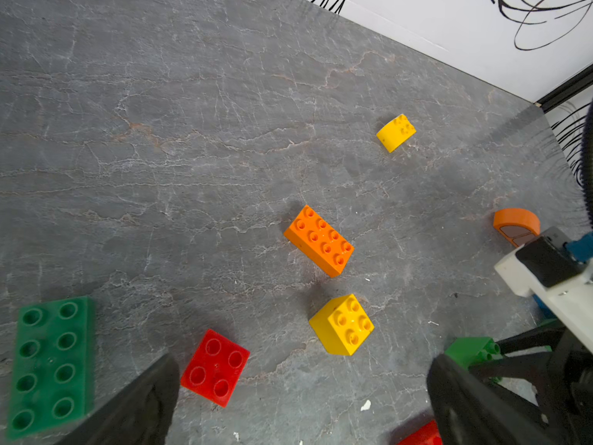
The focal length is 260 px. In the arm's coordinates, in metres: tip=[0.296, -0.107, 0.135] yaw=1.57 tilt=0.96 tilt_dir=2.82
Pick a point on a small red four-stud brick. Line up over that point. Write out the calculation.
Small red four-stud brick: at (216, 366)
Going straight down, the gripper lands at: (250, 353)
Offset right in the picture ~ -0.020 m
Offset up in the picture ~ -0.007 m
Picture right, in the arm's axes = (cos(yaw), sin(yaw)) = (cos(1.57), sin(1.57)) = (0.001, 1.000)
Picture up, in the arm's axes = (-sin(yaw), cos(yaw)) = (-1.000, 0.001)
Move = offset right * picture right + offset up * picture up = -0.020 * (0.001, 1.000) + (-0.007) * (-1.000, 0.001) = (0.007, -0.020) m
New position = tip + move = (0.296, -0.107) + (0.007, -0.020) = (0.303, -0.127) m
Length of the move = sqrt(0.007**2 + (-0.020)**2) = 0.021 m
Already lined up (within 0.02 m)? 0.021 >= 0.02, so no
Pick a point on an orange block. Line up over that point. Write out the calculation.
Orange block: at (318, 241)
Going straight down, the gripper lands at: (250, 353)
Offset right in the picture ~ 0.062 m
Offset up in the picture ~ 0.086 m
Picture right, in the arm's axes = (cos(yaw), sin(yaw)) = (cos(1.57), sin(1.57)) = (0.001, 1.000)
Picture up, in the arm's axes = (-sin(yaw), cos(yaw)) = (-1.000, 0.001)
Move = offset right * picture right + offset up * picture up = 0.062 * (0.001, 1.000) + 0.086 * (-1.000, 0.001) = (-0.086, 0.062) m
New position = tip + move = (0.296, -0.107) + (-0.086, 0.062) = (0.210, -0.045) m
Length of the move = sqrt((-0.086)**2 + 0.062**2) = 0.106 m
Already lined up (within 0.02 m)? 0.106 >= 0.02, so no
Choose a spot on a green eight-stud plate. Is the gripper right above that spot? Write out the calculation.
Green eight-stud plate: at (52, 362)
Going straight down, the gripper lands at: (250, 353)
Offset right in the picture ~ -0.107 m
Offset up in the picture ~ -0.003 m
Picture right, in the arm's axes = (cos(yaw), sin(yaw)) = (cos(1.57), sin(1.57)) = (0.001, 1.000)
Picture up, in the arm's axes = (-sin(yaw), cos(yaw)) = (-1.000, 0.001)
Move = offset right * picture right + offset up * picture up = -0.107 * (0.001, 1.000) + (-0.003) * (-1.000, 0.001) = (0.003, -0.107) m
New position = tip + move = (0.296, -0.107) + (0.003, -0.107) = (0.299, -0.214) m
Length of the move = sqrt(0.003**2 + (-0.107)**2) = 0.107 m
Lined up (within 0.02 m)? 0.107 >= 0.02, so no
